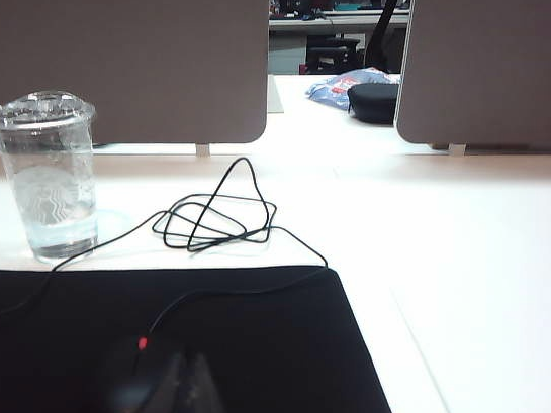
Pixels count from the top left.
1. Find the gripper displacement, left-right and up-down in the camera view, that aligns it with the dark mouse at pixel (133, 385). Use a full sentence.
The horizontal and vertical correction to target the dark mouse at pixel (133, 385) is 0.05m left and 0.16m down.
2. Does the end effector need a leftward or rightward shift to align with the cup at pixel (39, 129)? Use a full sentence.
Relative to my fingers, the cup at pixel (39, 129) is on my left.
3. Looking at this photo, what's the depth of the cup at pixel (39, 129)? Use a full sentence.
The distance between the lens and the cup at pixel (39, 129) is 0.39m.
4. fingertips to the dark mouse at pixel (133, 385), forward component along the gripper's pointing direction only? Use a full sentence.
Looking down the gripper's axis, the fingertips are behind the dark mouse at pixel (133, 385) by 0.11m.
